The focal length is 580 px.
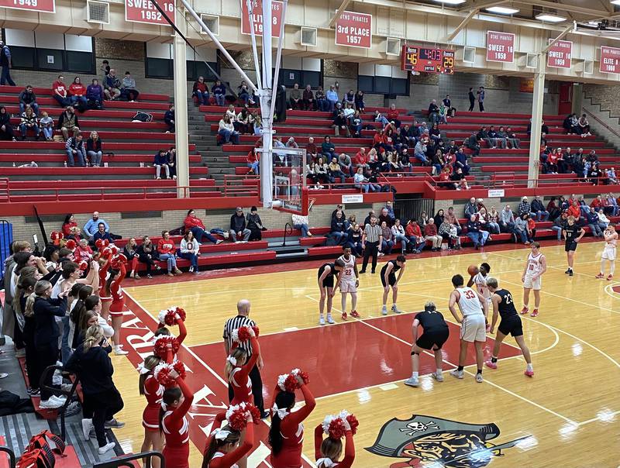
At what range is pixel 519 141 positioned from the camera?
32875mm

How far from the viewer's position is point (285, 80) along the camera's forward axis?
30.1 meters

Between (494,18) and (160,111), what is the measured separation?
14.9 metres

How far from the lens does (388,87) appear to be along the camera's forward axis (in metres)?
33.2

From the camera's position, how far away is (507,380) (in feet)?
31.7

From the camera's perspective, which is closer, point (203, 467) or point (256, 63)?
point (203, 467)

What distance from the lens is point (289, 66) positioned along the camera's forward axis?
3020cm

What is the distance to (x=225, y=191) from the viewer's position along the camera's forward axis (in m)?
20.2

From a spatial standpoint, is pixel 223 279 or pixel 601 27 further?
pixel 601 27

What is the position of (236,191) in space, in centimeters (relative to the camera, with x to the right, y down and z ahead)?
(-260, -150, 2066)

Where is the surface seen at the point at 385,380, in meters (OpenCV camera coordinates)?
(1.25, 2.42, 9.62)

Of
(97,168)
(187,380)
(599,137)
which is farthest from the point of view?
(599,137)

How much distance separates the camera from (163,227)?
1923 centimetres

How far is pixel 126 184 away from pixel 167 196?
4.91 ft

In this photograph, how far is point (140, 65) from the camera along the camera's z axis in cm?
2673

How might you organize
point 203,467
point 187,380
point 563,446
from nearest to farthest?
point 203,467 < point 563,446 < point 187,380

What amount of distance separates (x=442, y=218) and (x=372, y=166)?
13.1 feet

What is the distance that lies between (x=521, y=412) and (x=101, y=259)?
25.0ft

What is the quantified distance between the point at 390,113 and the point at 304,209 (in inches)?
746

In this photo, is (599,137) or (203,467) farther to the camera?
(599,137)

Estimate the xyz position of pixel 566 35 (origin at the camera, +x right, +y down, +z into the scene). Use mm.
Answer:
(12292, -9511, 27828)

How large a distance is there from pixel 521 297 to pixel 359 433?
29.5 feet

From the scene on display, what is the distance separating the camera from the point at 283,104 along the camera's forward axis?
37.2ft
